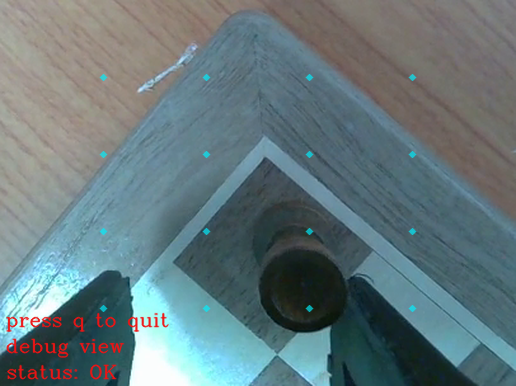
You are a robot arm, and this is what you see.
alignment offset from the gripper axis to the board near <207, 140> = 0.007 m to the left, 0.023 m up
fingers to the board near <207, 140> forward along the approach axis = 0.023 m
